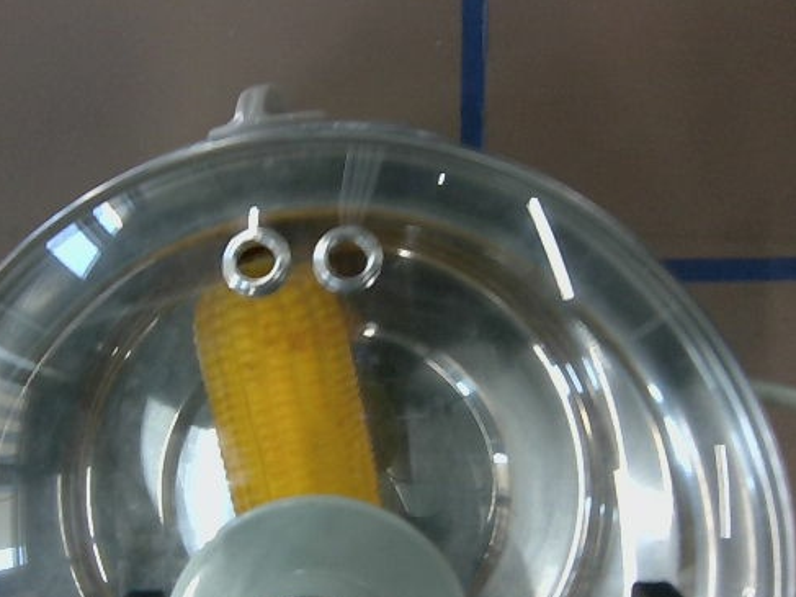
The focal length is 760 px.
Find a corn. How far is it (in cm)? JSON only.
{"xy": [275, 357], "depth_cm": 24.2}
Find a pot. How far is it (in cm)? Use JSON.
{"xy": [304, 305], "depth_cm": 24.4}
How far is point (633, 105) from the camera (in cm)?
32.2
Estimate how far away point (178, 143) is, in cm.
33.1
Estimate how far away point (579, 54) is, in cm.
32.1
